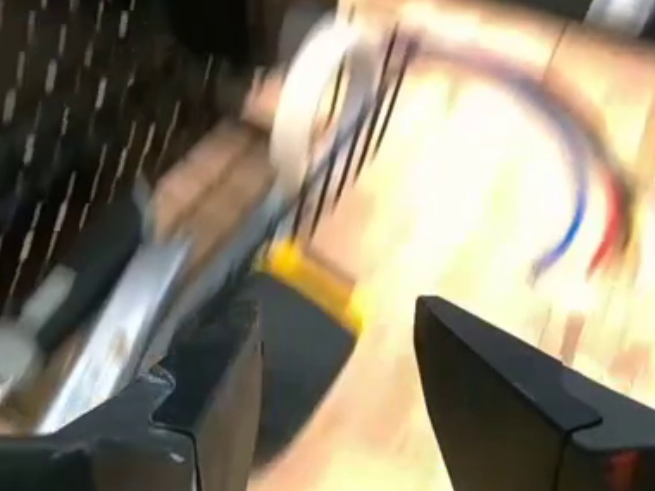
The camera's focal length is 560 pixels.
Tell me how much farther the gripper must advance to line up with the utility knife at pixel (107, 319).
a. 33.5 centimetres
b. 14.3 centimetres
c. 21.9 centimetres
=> b
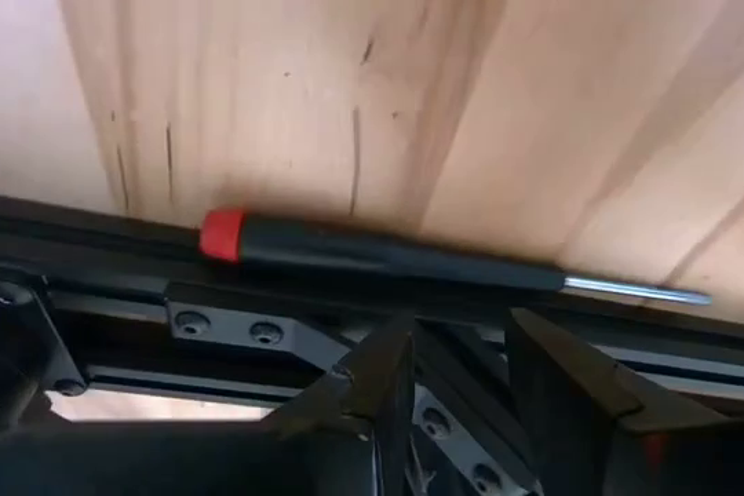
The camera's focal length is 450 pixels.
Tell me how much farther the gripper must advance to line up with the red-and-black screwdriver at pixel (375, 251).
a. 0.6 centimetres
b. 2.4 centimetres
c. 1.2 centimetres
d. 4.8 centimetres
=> b
